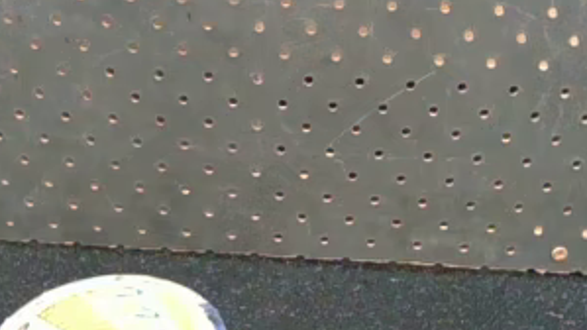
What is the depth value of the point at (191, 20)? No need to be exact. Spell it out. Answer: Three hundred eighteen millimetres.
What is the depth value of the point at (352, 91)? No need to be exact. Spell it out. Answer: Three hundred twenty-seven millimetres.
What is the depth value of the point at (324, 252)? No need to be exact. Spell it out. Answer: Three hundred sixty-one millimetres.
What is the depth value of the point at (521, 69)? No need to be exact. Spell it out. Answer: Three hundred eighteen millimetres.
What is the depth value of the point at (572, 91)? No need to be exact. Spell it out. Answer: Three hundred twenty millimetres.
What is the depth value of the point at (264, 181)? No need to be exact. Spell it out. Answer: Three hundred forty-seven millimetres.
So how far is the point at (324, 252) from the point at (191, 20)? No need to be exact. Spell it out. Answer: One hundred forty-five millimetres.
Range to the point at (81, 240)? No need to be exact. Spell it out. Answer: Three hundred sixty-seven millimetres.
